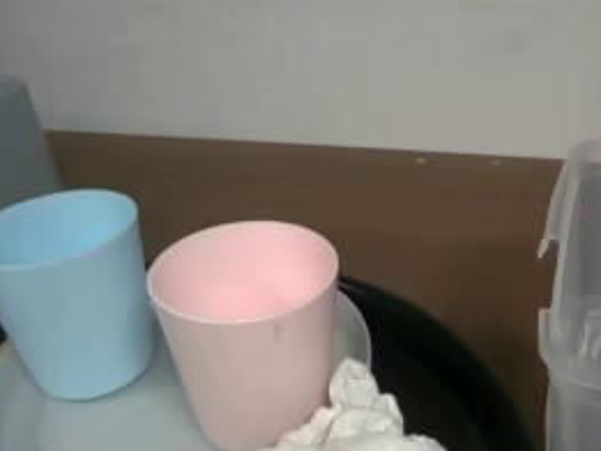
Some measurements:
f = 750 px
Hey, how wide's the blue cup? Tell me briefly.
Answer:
The blue cup is approximately 6.8 centimeters in width.
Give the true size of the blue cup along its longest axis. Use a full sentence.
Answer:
The maximum extent of the blue cup is roughly 10.0 centimeters.
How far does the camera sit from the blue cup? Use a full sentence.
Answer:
As far as I can tell, the blue cup is 32.1 centimeters from the camera.
